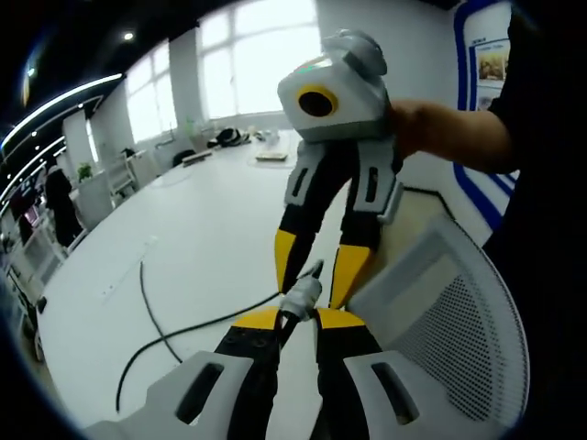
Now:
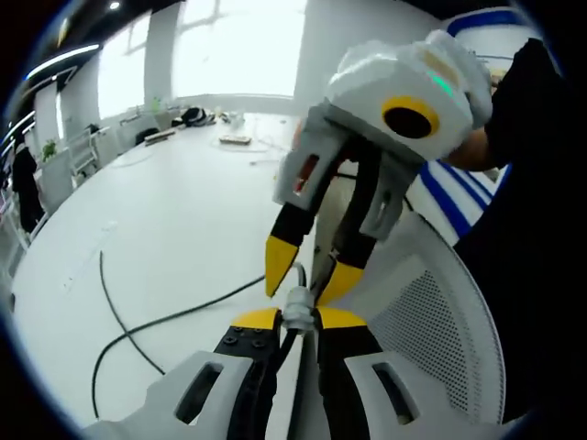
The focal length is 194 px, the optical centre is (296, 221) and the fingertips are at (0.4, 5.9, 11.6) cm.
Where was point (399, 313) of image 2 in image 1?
[434, 323]
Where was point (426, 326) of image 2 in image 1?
[456, 333]
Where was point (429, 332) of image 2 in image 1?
[459, 339]
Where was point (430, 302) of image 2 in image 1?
[461, 309]
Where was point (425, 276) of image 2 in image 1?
[457, 281]
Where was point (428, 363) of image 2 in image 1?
[459, 369]
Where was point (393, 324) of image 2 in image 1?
[429, 335]
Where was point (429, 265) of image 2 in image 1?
[460, 268]
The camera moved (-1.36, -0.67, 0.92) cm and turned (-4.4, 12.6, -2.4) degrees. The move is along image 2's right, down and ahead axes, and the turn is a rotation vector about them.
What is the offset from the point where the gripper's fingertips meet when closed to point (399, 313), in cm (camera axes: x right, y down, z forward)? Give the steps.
Same point in image 1: (434, 323)
Lens distortion: too large to triangulate
Estimated depth ~ 18.4 cm
Right of the camera ~ 11.9 cm
Down from the camera ~ 10.7 cm
Offset = (right, down, depth) - fingertips = (11.9, 10.7, 18.4) - (0.4, 5.9, 11.6) = (11.5, 4.8, 6.8) cm
Is that point where the fingertips would close? no
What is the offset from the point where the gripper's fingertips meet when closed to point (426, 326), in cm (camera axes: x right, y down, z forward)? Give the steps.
Same point in image 1: (456, 333)
Lens distortion: too large to triangulate
Estimated depth ~ 14.8 cm
Right of the camera ~ 13.6 cm
Down from the camera ~ 11.0 cm
Offset = (right, down, depth) - fingertips = (13.6, 11.0, 14.8) - (0.4, 5.9, 11.6) = (13.2, 5.1, 3.2) cm
Is that point where the fingertips would close? no
